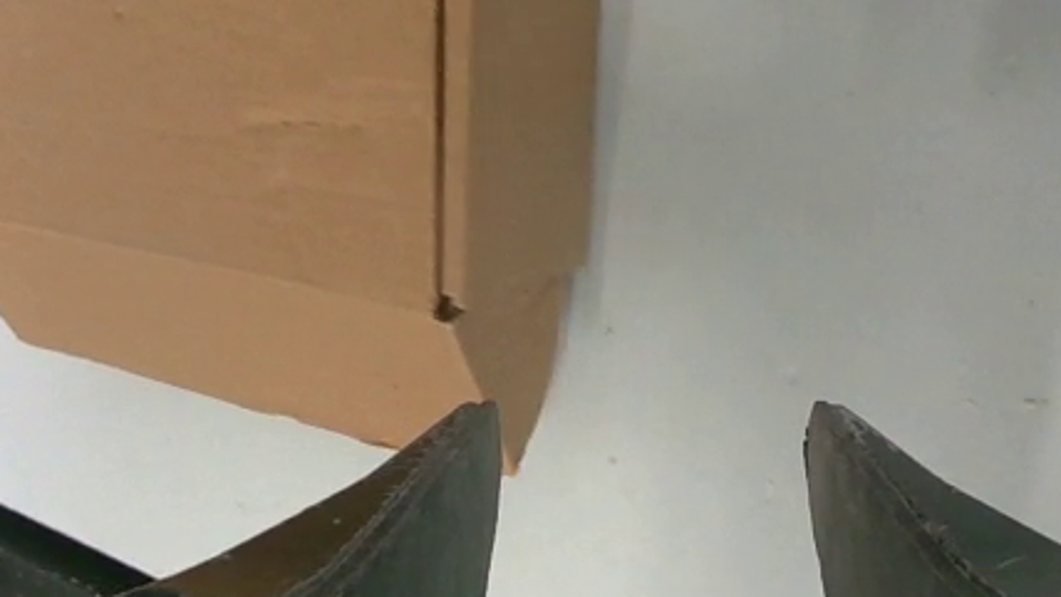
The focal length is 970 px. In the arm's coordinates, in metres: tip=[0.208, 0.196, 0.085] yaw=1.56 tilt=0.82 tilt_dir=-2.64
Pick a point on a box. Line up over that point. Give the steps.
Box: pixel (241, 73)
Spot straight below the gripper: (801, 341)
Offset right in the picture ≈ -0.102 m
Offset up in the picture ≈ 0.057 m
Picture right, in the arm's axes = (cos(yaw), sin(yaw)) = (cos(1.56), sin(1.56)) = (0.011, 1.000)
Picture up, in the arm's axes = (-sin(yaw), cos(yaw)) = (-1.000, 0.011)
Move = offset right × picture right + offset up × picture up = -0.102 × (0.011, 1.000) + 0.057 × (-1.000, 0.011) = (-0.058, -0.101) m
Goal = tip + move = (0.208, 0.196) + (-0.058, -0.101) = (0.150, 0.095) m
Length of the move = √((-0.058)² + (-0.101)²) = 0.116 m
Already lined up (within 0.02 m)? 0.116 ≥ 0.02, so no
